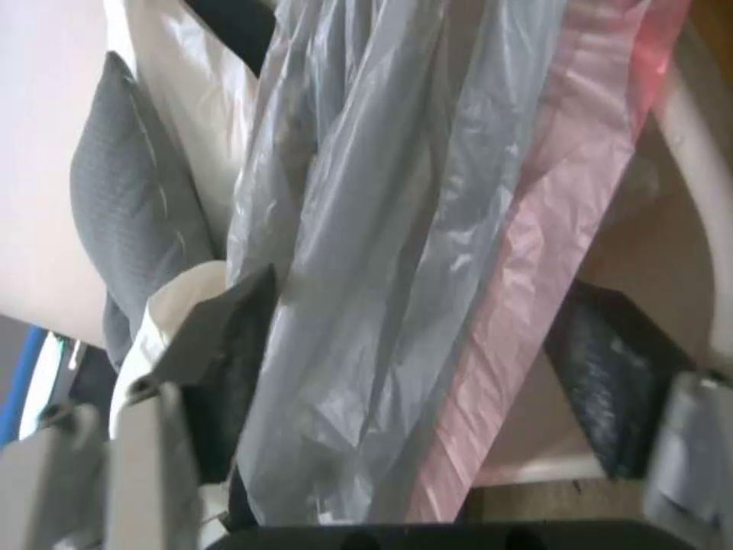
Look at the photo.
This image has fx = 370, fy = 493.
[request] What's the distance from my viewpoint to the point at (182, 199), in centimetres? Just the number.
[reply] 65.9
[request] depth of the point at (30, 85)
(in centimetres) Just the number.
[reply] 91.3
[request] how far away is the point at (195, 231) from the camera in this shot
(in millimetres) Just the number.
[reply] 663
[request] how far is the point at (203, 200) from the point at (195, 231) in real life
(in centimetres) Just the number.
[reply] 6.7
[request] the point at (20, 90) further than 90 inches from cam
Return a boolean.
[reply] false
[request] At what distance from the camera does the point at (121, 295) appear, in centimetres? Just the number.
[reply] 65.9
